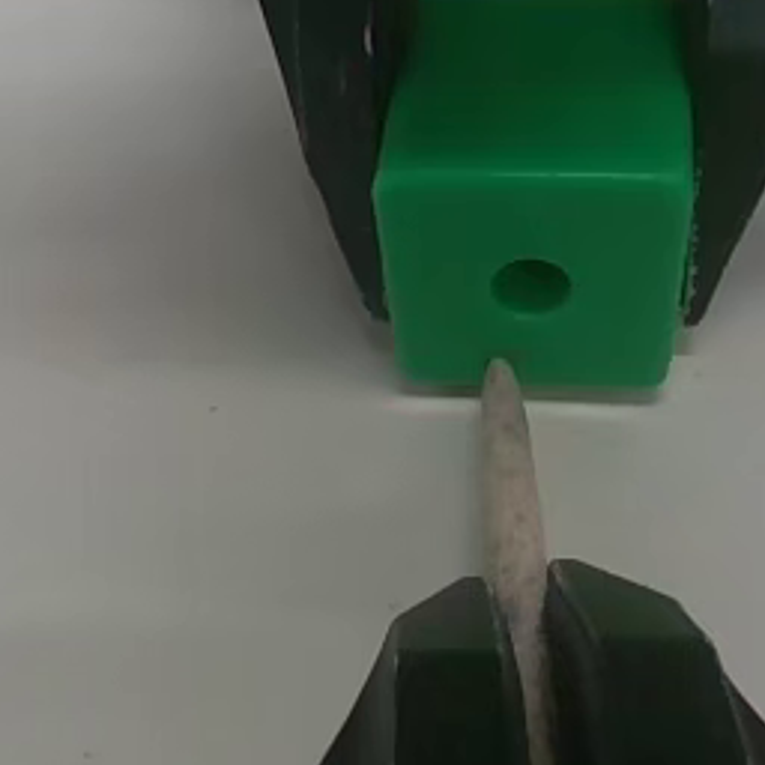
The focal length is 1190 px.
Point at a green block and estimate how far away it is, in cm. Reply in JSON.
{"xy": [533, 159], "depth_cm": 10.5}
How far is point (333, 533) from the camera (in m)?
0.118
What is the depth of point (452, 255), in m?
0.112
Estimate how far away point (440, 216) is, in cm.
10.9
